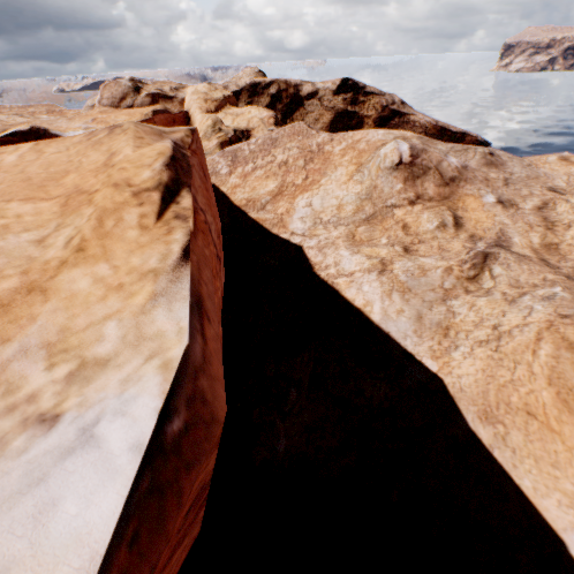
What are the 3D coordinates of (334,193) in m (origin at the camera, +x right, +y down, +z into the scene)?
(2.77, -5.54, 21.33)

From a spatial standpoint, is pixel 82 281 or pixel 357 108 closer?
pixel 82 281

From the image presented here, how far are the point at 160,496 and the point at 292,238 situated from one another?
58.7ft

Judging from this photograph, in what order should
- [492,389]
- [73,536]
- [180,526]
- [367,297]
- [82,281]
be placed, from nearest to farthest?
[73,536]
[180,526]
[82,281]
[492,389]
[367,297]

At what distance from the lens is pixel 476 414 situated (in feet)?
37.4

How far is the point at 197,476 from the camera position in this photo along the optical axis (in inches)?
137

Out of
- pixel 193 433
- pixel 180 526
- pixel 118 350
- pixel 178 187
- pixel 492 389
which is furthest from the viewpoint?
pixel 492 389

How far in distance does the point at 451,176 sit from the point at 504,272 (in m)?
6.91

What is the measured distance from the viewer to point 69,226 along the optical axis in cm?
517

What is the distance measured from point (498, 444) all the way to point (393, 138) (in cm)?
1818

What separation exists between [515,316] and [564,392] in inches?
108

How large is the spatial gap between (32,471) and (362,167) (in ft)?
71.2

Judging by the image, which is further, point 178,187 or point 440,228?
point 440,228

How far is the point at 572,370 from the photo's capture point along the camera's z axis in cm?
1101

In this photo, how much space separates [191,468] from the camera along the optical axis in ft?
10.4

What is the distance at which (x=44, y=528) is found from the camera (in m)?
2.33

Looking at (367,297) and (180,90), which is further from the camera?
(180,90)

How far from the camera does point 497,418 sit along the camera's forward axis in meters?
11.1

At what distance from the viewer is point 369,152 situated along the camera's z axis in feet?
73.6

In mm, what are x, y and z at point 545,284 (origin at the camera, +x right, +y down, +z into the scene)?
(9327, -153, 13644)

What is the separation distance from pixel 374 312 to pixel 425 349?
2.31 metres

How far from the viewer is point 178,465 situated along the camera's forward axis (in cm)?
308

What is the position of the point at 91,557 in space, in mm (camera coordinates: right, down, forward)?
(-1135, 1558, 2203)
